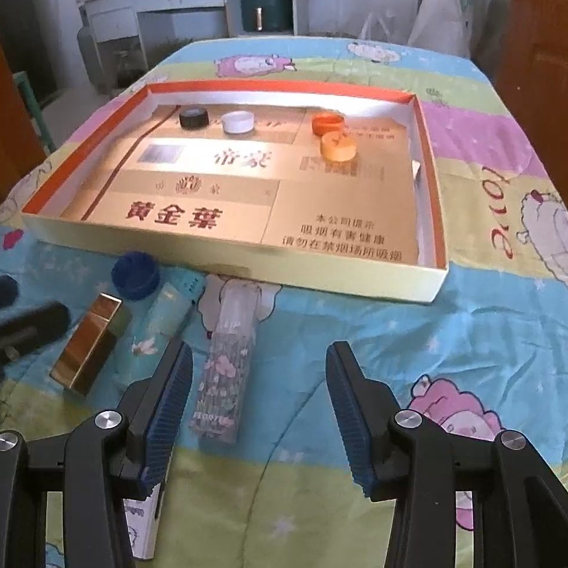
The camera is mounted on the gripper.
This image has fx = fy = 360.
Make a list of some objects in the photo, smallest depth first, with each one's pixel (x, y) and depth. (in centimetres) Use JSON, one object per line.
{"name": "clear plastic pencil case", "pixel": [216, 414], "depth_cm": 14.9}
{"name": "brown box", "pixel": [95, 337], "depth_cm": 18.3}
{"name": "dark blue bottle cap", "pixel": [135, 275], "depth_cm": 22.0}
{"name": "shallow cardboard box", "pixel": [42, 214], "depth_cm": 26.0}
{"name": "orange bottle cap", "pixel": [338, 147], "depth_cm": 27.3}
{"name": "white bottle cap", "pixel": [236, 122], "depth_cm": 31.6}
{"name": "orange bottle cap", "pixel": [322, 123], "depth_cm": 32.1}
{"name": "black bottle cap", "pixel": [190, 118], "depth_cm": 33.7}

